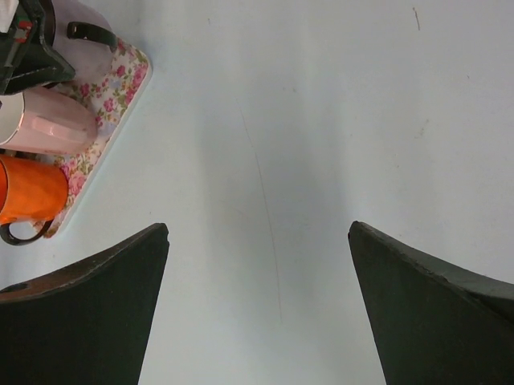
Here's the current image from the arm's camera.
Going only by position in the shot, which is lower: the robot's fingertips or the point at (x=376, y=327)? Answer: the point at (x=376, y=327)
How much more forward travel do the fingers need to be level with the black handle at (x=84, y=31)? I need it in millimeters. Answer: 225 mm
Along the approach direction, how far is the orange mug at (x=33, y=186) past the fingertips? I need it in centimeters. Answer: 17.7 cm
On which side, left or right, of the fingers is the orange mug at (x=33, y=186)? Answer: left
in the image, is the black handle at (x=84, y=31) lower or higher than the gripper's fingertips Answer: higher
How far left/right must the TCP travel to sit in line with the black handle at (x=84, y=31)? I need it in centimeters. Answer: 16.6 cm left
